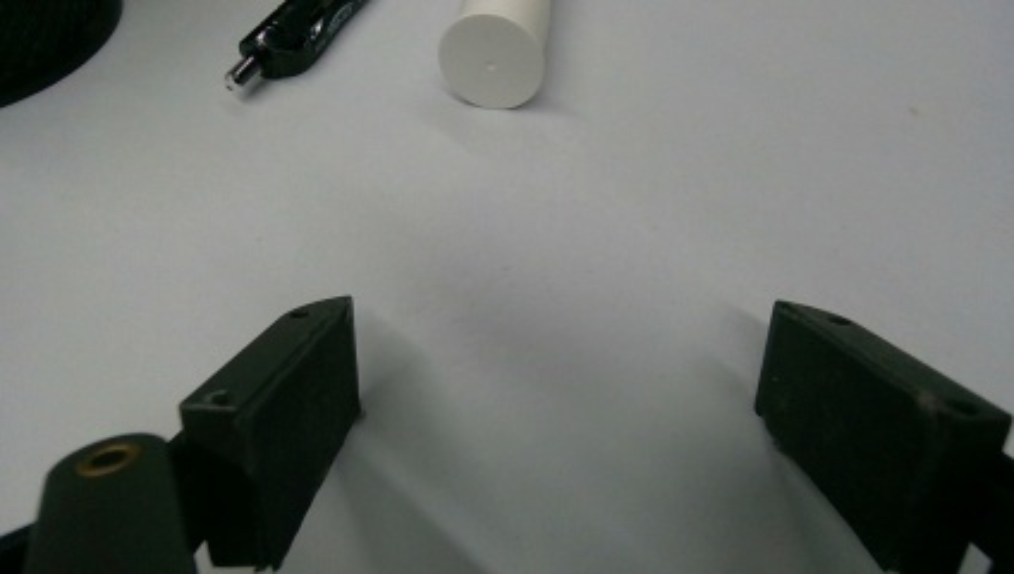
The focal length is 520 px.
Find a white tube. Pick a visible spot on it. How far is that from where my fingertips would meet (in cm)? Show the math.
Where the fingertips would meet: at (547, 327), depth ~ 11.2 cm
White tube: at (493, 41), depth ~ 12.3 cm
Forward = object depth - fingertip depth = 12.3 - 11.2 = 1.1 cm
Right of the fingertips ~ -1.2 cm
Down from the fingertips ~ -6.7 cm
Straight-line distance = sqrt(forward**2 + right**2 + down**2) = sqrt(1.1**2 + (-1.2)**2 + (-6.7)**2) = 6.9 cm
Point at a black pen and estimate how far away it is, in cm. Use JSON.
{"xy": [283, 46], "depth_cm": 14.2}
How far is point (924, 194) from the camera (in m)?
0.12
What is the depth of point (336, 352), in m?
0.08
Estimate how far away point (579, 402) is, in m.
0.09
